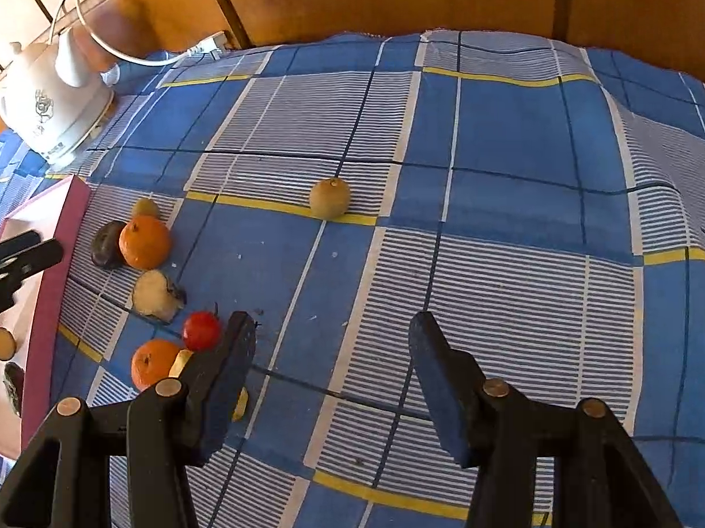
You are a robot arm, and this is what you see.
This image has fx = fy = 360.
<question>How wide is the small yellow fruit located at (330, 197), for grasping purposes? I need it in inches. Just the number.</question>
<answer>1.0</answer>
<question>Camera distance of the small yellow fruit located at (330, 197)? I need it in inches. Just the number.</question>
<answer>8.8</answer>
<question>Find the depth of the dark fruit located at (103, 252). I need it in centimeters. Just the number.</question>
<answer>24.8</answer>
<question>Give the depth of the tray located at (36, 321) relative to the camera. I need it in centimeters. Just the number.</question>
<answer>21.8</answer>
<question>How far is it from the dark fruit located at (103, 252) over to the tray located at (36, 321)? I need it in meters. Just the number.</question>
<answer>0.096</answer>
